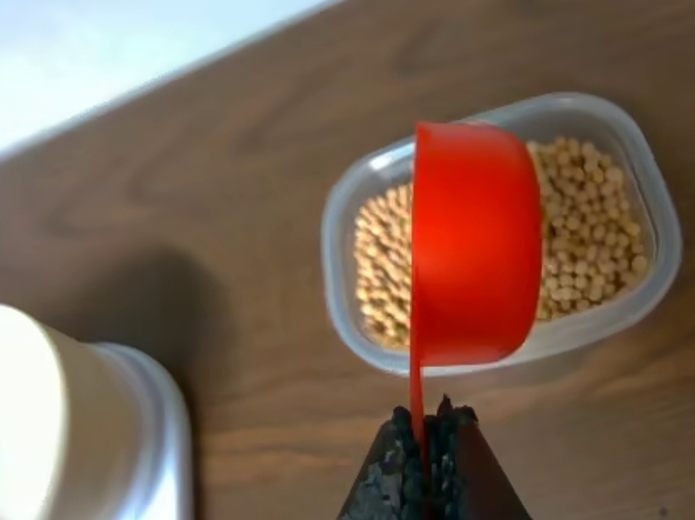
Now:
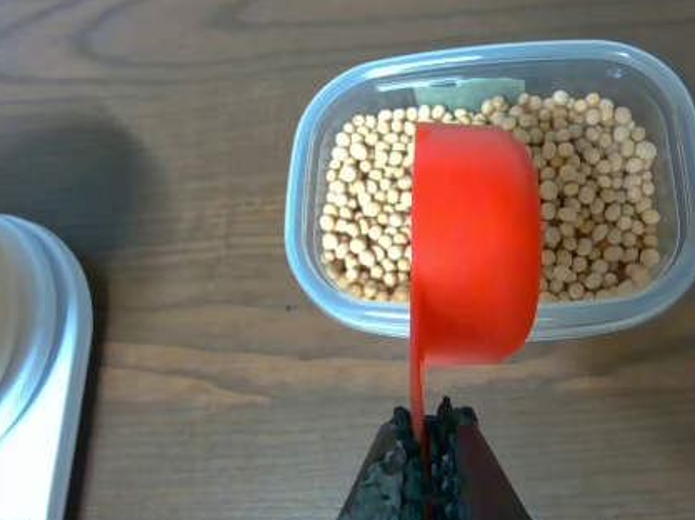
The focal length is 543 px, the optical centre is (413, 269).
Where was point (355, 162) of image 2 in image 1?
[376, 238]
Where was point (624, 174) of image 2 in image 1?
[600, 198]
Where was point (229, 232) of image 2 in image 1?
[285, 320]
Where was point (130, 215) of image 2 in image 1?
[202, 324]
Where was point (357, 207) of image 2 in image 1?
[385, 275]
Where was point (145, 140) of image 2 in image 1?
[203, 258]
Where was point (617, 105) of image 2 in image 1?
[582, 142]
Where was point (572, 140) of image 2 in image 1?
[550, 181]
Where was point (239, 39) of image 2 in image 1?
[263, 157]
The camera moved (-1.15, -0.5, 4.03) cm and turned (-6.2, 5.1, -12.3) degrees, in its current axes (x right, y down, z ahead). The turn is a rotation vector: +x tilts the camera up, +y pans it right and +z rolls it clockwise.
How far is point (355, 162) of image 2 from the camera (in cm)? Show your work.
In image 1: (376, 238)
Lens distortion: small
Corrected for the turn = (376, 238) rotated by (6.2, -5.1, 12.3) degrees = (341, 166)
Disparity in x = 341 − 355 = -14 px
Pixels from centre = 341 − 413 = -72 px
Depth = (focal length × move right − pixels from centre × move ahead) ÷ disparity = (543 × (-1.15) − (-72) × 4.03) ÷ (-14) = (-624.45 − (-290.16)) ÷ (-14) = -334.29 ÷ (-14) = 23.9 cm
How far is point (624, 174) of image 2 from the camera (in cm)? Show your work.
In image 1: (600, 198)
Lens distortion: small
Corrected for the turn = (600, 198) rotated by (6.2, -5.1, 12.3) degrees = (567, 177)
Disparity in x = 567 − 624 = -57 px
Pixels from centre = 567 − 413 = 154 px
Depth = (focal length × move right − pixels from centre × move ahead) ÷ disparity = (543 × (-1.15) − 154 × 4.03) ÷ (-57) = (-624.45 − 620.62) ÷ (-57) = -1245.07 ÷ (-57) = 21.8 cm
